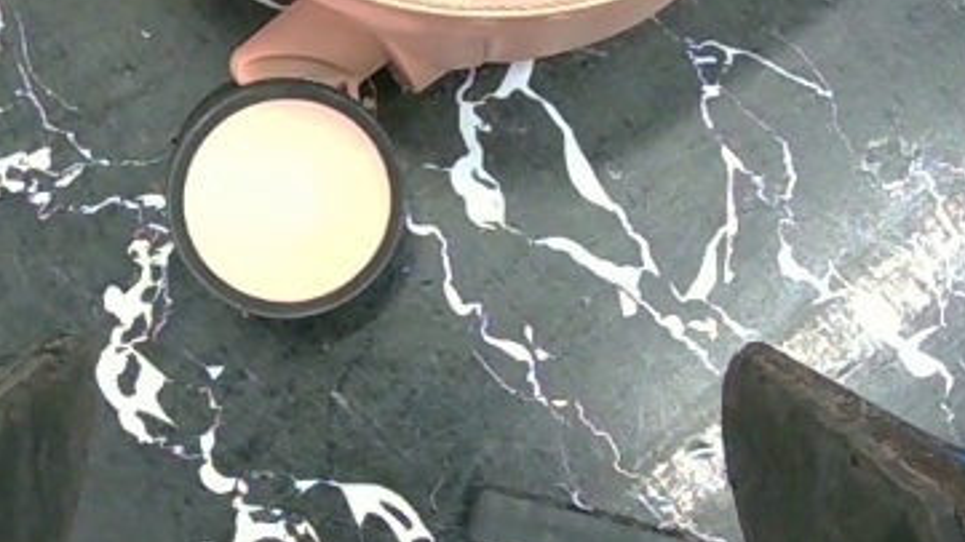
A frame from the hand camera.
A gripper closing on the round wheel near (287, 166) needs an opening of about 5.1 centimeters.
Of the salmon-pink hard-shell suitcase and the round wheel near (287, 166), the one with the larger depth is the round wheel.
